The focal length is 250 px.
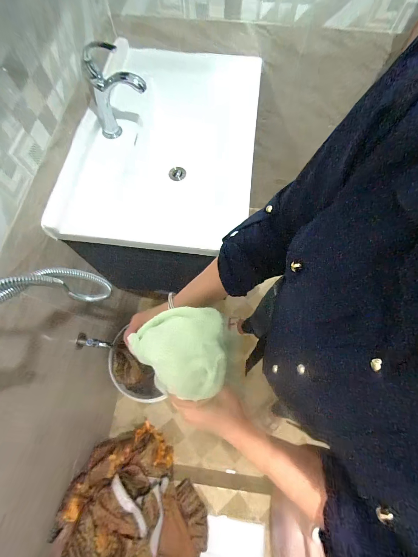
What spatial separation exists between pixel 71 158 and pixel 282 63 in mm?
807

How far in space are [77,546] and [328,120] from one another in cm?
189.7

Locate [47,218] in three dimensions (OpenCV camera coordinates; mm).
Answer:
(-377, -140, 583)

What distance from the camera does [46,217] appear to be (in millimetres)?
580

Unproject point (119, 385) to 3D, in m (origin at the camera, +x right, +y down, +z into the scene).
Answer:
(-0.320, 0.383, 0.891)

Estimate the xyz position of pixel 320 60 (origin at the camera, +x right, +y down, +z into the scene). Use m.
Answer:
(0.415, -0.814, 0.930)

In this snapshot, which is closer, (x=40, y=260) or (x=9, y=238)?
(x=9, y=238)

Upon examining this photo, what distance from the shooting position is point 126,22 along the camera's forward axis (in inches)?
31.07

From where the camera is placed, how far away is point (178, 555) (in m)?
0.793

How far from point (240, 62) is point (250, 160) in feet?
1.670

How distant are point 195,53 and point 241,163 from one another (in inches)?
22.90

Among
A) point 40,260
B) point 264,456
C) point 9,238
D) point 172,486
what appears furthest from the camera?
point 172,486

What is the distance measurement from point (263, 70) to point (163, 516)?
5.096 feet

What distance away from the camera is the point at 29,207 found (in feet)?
1.764

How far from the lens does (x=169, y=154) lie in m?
1.167

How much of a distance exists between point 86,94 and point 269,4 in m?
0.588

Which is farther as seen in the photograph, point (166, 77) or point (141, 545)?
point (166, 77)

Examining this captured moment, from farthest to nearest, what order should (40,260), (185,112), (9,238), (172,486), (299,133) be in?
(299,133), (185,112), (172,486), (40,260), (9,238)

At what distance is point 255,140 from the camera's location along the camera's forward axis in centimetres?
124.6

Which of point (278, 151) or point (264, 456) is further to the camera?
point (278, 151)

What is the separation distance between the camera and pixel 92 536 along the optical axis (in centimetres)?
70.3

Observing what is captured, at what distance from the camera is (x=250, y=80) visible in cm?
92.4

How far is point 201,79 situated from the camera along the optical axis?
0.865m
